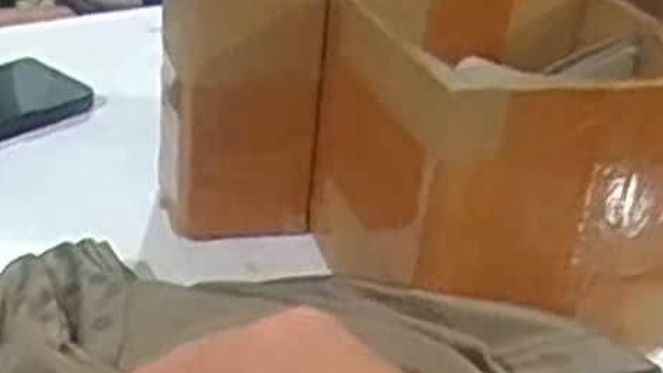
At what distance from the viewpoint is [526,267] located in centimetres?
54.4

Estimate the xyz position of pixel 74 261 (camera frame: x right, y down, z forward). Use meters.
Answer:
(-0.127, 0.037, 0.546)

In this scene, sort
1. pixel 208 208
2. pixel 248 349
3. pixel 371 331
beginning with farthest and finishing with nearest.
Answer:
pixel 208 208 → pixel 371 331 → pixel 248 349

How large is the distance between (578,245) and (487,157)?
0.246 ft

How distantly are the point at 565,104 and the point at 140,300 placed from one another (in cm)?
20.7

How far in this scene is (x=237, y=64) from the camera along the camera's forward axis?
605mm

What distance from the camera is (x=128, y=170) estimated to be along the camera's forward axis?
69.0 cm

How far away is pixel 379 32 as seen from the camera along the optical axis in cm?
54.0

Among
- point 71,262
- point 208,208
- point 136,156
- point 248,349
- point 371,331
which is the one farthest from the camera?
point 136,156

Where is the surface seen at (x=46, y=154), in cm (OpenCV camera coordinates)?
(-18.0, -2.0, 70.4)

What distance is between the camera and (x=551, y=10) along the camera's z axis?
2.231 ft

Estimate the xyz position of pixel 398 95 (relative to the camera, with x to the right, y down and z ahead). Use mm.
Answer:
(31, -42, 519)

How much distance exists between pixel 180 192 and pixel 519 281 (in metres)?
0.199

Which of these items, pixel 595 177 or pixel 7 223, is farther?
pixel 7 223

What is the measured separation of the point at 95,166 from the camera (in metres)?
0.696

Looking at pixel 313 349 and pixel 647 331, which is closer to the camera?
pixel 313 349

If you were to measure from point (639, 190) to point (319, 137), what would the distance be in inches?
7.42

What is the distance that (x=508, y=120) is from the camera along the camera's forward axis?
493 millimetres

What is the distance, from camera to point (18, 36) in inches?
34.44

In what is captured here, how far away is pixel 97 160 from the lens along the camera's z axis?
699mm

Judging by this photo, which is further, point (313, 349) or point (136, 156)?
point (136, 156)

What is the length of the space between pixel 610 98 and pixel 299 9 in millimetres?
188

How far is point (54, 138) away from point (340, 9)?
0.759ft
